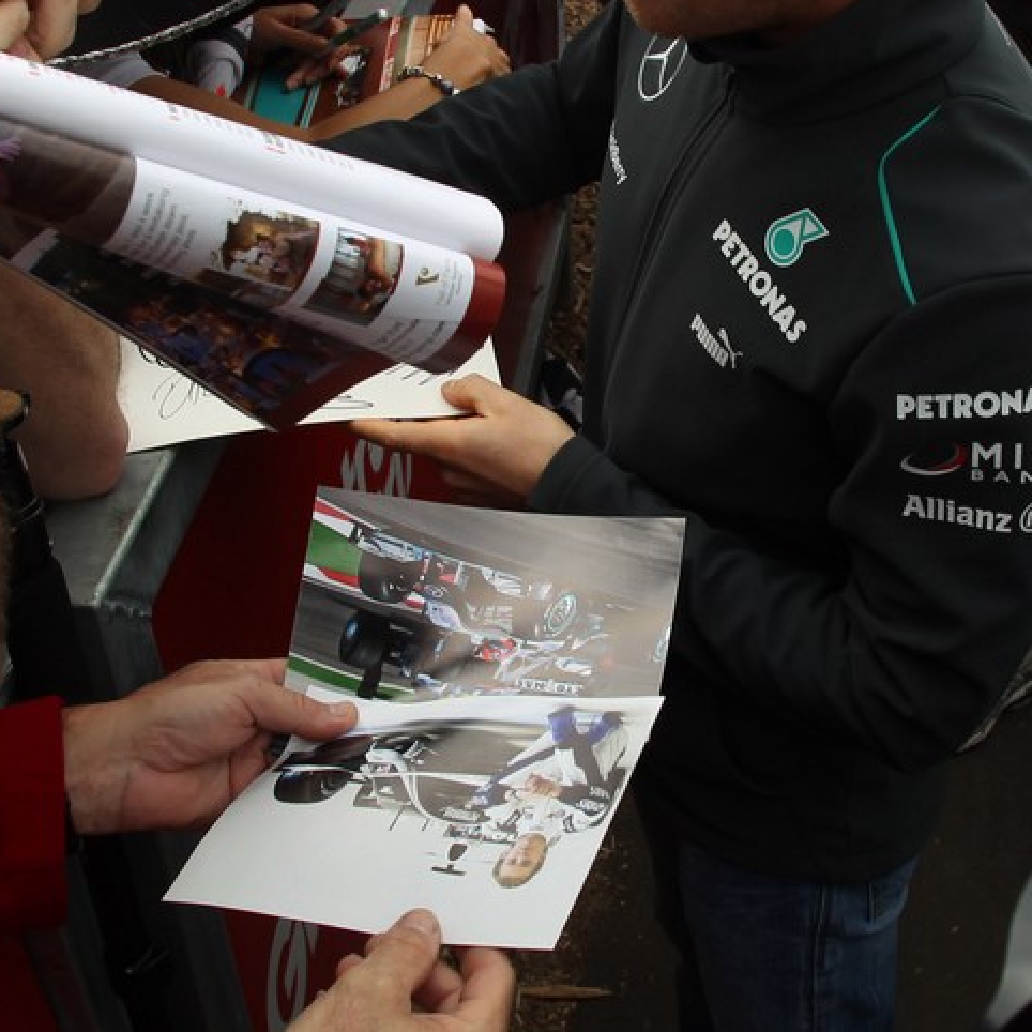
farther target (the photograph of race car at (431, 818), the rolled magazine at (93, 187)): photograph of race car
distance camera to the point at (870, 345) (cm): 77
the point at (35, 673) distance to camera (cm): 81
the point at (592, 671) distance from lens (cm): 81
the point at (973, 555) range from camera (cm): 78
